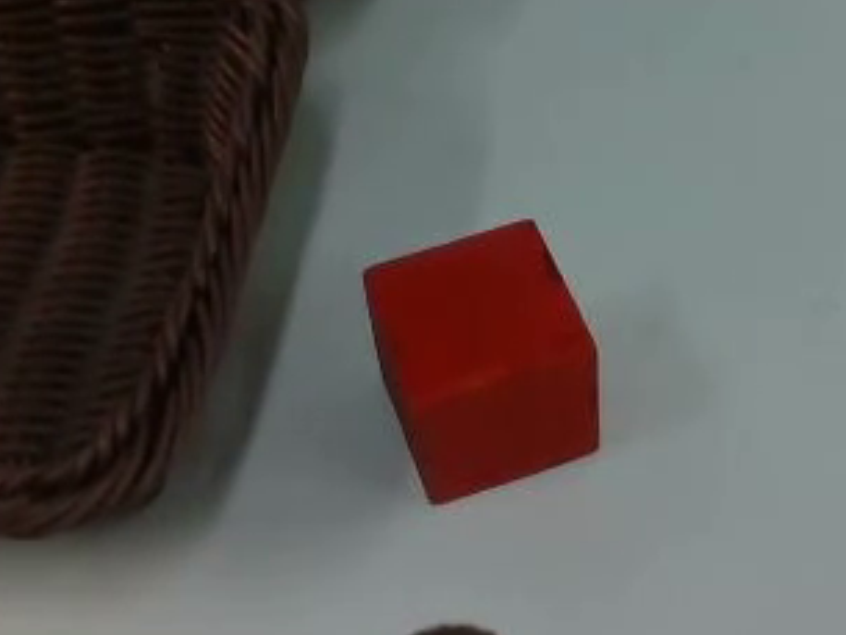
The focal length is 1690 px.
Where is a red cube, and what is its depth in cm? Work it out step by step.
Position in the image: (484, 342)
Opposite edges: (452, 244), (524, 474)
Apparent span = √((524 - 452)² + (474 - 244)²) = 241 px
Real span ≈ 6.5 cm
Distance from the camera = focal length × real span / apparent span = 1690 × 6.5 / 241 = 45.6 cm
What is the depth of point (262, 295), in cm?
50.8
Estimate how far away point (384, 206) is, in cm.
52.9
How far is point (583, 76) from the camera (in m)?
0.563
